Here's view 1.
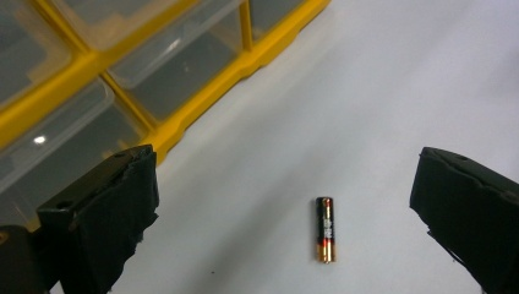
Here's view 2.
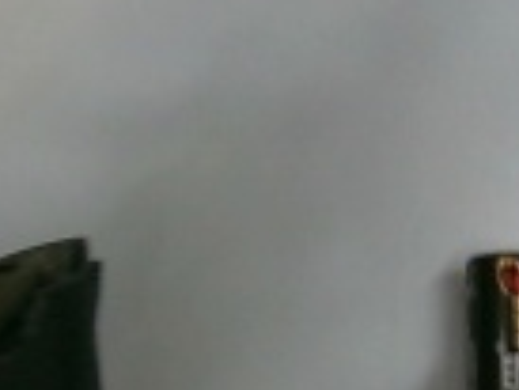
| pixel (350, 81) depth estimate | 16.6 centimetres |
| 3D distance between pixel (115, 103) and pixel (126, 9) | 2.1 centimetres |
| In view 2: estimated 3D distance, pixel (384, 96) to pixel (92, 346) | 8.9 centimetres |
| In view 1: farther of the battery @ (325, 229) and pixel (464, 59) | pixel (464, 59) |
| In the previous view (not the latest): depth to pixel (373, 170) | 23.6 centimetres |
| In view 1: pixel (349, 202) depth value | 22.5 centimetres |
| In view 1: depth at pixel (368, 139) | 24.8 centimetres |
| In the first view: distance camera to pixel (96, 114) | 16.0 centimetres |
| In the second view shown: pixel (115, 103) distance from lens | 16.9 centimetres |
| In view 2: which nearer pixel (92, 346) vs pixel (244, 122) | pixel (92, 346) |
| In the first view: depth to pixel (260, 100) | 26.8 centimetres |
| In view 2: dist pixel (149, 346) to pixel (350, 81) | 6.5 centimetres |
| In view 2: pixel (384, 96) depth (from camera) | 16.4 centimetres |
